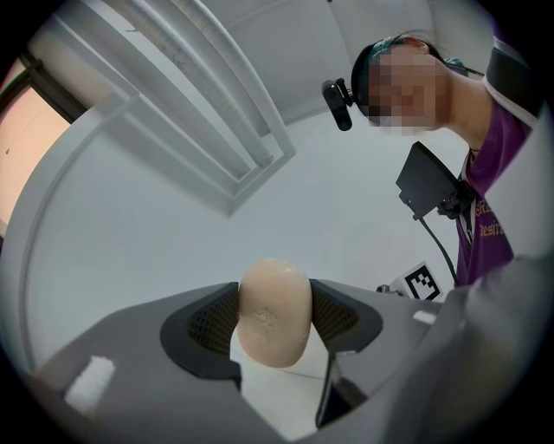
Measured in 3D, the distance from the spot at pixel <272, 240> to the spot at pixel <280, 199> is 10 inches.
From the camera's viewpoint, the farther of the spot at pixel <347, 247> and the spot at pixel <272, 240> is the spot at pixel <272, 240>.
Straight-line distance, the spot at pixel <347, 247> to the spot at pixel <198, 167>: 38 inches.
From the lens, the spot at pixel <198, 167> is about 29 inches away.
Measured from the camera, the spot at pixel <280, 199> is 32 inches away.
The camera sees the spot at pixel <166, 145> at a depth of 21 inches.
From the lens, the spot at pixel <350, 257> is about 20 inches away.
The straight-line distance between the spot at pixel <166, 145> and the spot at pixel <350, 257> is 43 inches.
